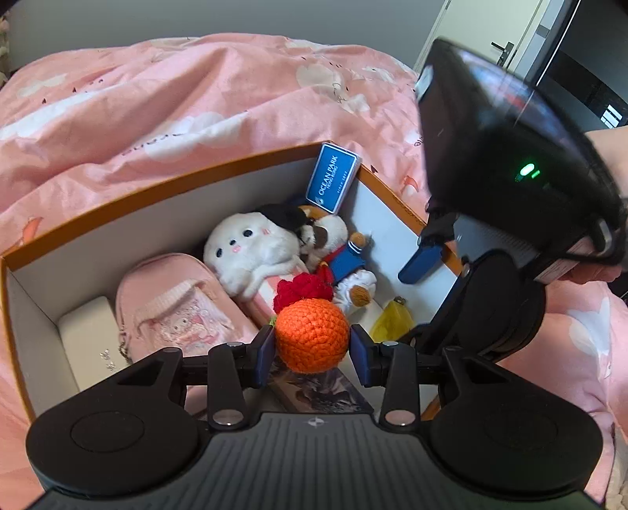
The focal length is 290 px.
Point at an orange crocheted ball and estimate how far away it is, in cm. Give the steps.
Position in the image: (310, 328)
Edges: (310, 298), (314, 373)
Apparent size = √((314 − 310)² + (373 − 298)²) = 75 px
True size ≈ 3.5 cm
Depth = focal length × true size ÷ apparent size = 290 × 3.5 ÷ 75 = 13.5 cm
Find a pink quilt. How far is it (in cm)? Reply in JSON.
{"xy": [94, 126], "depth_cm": 24.0}
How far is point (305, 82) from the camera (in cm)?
44.6
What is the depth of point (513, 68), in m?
1.23
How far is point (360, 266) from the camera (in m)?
0.25
